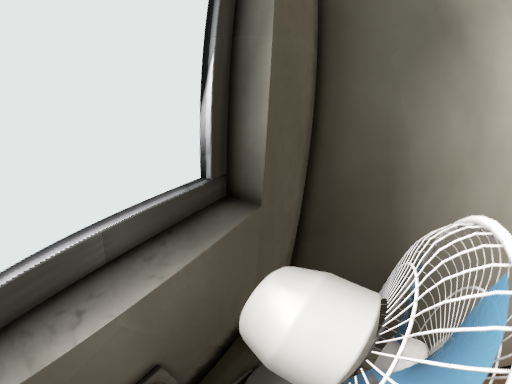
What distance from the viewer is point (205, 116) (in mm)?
273

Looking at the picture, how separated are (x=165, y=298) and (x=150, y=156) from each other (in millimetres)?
166

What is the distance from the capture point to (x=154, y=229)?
224 millimetres

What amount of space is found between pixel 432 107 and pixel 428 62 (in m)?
0.121

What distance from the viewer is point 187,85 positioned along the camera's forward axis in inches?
9.37

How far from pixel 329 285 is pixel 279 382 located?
28.6 centimetres

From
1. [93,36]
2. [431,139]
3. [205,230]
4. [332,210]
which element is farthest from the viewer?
[332,210]

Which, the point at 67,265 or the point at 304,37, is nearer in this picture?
the point at 67,265

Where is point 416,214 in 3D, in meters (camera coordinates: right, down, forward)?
(0.450, 0.063, 0.427)

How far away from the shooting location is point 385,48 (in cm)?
33.4

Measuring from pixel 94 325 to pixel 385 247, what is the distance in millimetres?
667

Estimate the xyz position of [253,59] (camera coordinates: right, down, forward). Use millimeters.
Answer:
(-4, -195, 248)

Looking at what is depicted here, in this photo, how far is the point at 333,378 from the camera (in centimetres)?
7.9

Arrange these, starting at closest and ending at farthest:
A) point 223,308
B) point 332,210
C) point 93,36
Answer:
point 93,36, point 223,308, point 332,210

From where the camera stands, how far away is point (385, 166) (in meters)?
0.442

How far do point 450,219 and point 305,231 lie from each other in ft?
1.553

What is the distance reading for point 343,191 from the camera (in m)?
0.523

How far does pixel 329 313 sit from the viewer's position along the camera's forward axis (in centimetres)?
10.7

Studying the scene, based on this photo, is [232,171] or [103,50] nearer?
[103,50]

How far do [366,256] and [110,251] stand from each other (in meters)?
0.646

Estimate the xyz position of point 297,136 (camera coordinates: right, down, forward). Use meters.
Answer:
(0.090, -0.120, 0.412)

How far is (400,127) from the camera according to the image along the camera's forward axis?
390 mm

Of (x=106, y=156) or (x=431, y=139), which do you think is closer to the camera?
(x=106, y=156)
